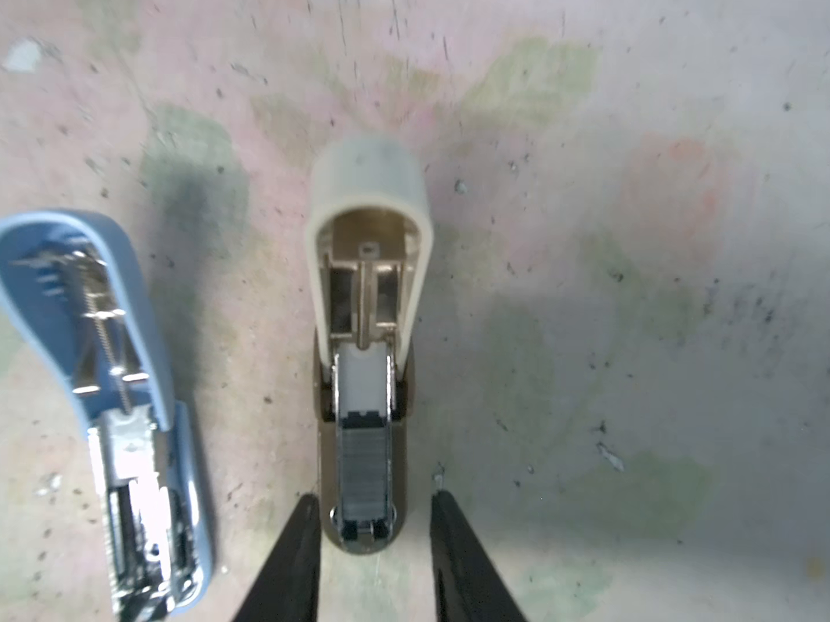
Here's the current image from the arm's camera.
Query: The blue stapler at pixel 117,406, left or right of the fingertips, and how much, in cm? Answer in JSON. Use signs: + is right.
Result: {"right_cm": -7.0}
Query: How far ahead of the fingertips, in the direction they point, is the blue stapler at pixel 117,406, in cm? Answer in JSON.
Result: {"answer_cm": 2.3}
